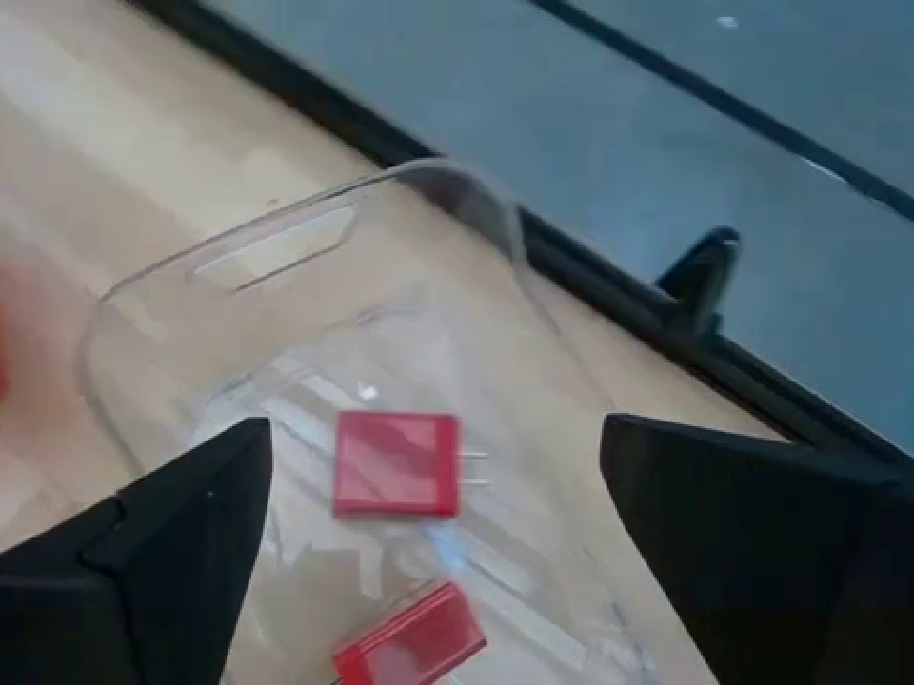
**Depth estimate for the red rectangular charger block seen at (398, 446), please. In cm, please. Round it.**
about 28 centimeters

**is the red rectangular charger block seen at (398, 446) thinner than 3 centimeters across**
no

